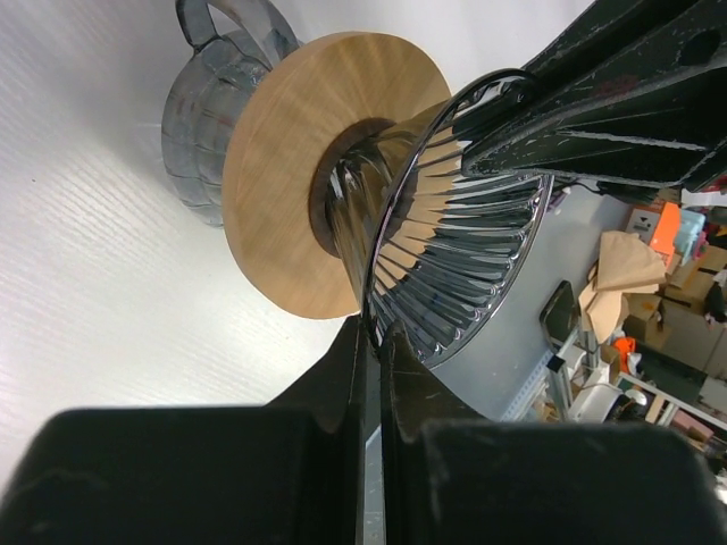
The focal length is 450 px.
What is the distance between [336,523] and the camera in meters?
0.061

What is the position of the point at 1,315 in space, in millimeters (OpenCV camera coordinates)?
(-167, 19, 199)

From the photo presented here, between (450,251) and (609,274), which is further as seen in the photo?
(609,274)

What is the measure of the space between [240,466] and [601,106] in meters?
0.143

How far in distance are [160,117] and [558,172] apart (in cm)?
18.1

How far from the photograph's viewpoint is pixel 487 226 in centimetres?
19.1

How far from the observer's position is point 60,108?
183mm

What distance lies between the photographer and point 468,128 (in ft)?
0.522

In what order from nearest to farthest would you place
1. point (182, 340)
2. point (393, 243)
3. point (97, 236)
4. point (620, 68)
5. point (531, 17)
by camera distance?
point (620, 68) < point (393, 243) < point (97, 236) < point (182, 340) < point (531, 17)

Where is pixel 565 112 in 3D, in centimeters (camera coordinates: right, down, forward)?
(6.0, -4.9, 13.6)

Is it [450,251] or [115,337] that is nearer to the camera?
[450,251]

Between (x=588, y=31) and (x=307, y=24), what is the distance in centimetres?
16.5

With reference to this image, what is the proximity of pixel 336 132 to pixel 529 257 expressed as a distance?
48.5 cm

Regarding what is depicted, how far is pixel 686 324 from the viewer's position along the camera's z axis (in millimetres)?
2601

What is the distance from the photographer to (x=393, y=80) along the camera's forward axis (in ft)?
0.539

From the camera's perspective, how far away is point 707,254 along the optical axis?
8.372 ft

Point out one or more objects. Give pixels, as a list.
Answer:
- handled glass server [199,126]

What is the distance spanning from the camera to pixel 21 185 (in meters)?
0.185
